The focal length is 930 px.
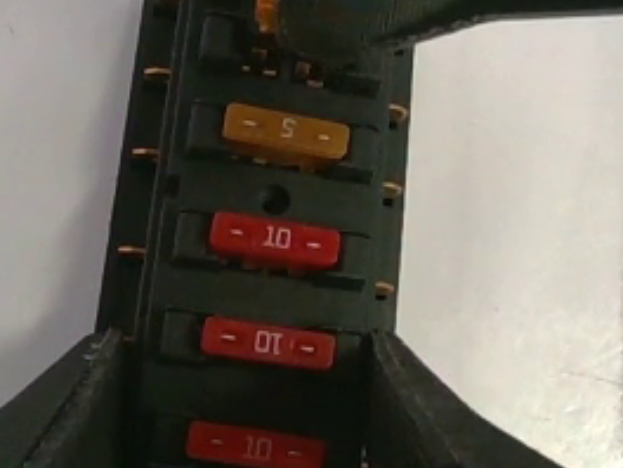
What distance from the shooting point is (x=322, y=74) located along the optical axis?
0.492 ft

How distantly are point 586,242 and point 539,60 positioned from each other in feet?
0.126

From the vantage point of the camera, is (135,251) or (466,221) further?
(466,221)

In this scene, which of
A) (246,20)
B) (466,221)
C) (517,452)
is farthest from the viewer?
(466,221)

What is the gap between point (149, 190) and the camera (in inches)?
6.17

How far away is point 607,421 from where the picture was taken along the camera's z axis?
0.580 ft

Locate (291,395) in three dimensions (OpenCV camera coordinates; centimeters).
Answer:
(-0.3, 2.4, 13.7)

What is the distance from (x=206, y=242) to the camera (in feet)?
0.455

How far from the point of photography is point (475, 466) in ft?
0.285

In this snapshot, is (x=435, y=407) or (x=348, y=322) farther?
(x=348, y=322)

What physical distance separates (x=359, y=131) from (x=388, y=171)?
0.017 metres

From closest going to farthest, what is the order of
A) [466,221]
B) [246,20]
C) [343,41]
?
1. [343,41]
2. [246,20]
3. [466,221]

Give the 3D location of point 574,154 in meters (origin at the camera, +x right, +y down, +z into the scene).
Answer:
(0.052, -0.016, 0.188)

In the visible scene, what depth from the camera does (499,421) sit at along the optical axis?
173 mm

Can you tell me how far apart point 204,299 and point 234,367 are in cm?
1.1

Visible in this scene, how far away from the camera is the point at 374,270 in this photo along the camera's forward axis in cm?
14.5

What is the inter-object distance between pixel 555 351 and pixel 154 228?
8.1 cm

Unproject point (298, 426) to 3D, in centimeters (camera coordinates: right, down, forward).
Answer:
(-0.2, 2.8, 13.6)

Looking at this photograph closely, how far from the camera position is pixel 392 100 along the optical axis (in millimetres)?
164

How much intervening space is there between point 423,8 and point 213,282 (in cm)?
5.0

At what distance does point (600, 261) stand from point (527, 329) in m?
0.021

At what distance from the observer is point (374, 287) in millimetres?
144
